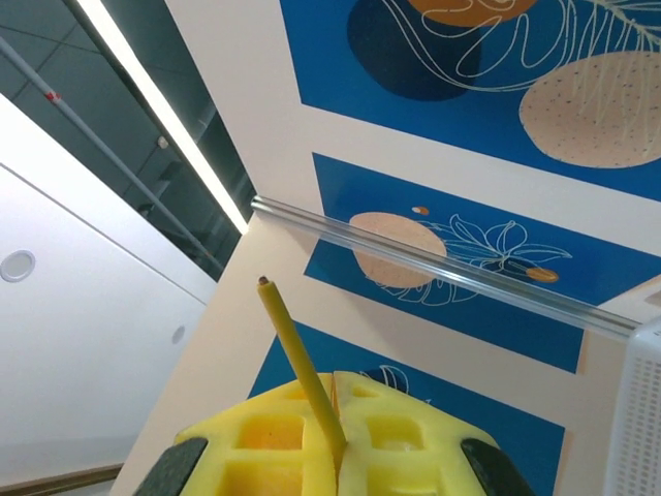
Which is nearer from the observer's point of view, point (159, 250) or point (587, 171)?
point (587, 171)

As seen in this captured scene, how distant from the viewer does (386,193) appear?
772 millimetres

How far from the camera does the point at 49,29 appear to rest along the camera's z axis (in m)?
2.190

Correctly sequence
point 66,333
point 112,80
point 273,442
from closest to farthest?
point 273,442 → point 66,333 → point 112,80

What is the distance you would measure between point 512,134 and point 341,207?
444mm

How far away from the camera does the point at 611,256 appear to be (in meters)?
0.661

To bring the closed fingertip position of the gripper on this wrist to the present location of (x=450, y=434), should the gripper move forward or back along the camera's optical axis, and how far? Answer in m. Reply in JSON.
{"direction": "back", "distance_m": 0.029}

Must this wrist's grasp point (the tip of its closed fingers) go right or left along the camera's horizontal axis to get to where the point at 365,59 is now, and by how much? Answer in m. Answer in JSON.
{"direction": "right", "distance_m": 0.044}

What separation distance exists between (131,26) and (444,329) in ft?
8.987

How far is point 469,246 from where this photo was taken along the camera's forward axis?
32.47 inches

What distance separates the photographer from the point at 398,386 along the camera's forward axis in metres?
0.849

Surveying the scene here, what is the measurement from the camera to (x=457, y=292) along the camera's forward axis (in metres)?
0.914

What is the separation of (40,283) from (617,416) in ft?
6.688

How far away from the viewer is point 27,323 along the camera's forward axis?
1.731 m

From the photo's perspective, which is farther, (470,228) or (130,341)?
(130,341)

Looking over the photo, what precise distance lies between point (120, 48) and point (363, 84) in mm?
1631

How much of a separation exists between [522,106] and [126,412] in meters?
2.828

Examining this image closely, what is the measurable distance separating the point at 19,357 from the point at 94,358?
452mm

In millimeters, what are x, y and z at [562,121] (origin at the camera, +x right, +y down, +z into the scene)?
(272, -147, 467)

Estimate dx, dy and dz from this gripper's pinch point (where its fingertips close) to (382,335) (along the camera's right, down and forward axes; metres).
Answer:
(0.118, 0.159, 0.801)

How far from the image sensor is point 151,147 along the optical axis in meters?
3.147

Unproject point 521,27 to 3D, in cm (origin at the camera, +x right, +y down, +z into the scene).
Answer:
(18.7, -21.4, 39.1)

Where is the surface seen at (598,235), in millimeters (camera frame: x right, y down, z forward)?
(421, -20, 627)

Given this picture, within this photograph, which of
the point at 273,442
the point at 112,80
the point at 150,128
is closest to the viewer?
the point at 273,442

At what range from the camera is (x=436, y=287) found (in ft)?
3.027

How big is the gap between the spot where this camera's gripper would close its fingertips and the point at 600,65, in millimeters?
452

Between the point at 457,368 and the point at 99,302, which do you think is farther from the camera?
the point at 99,302
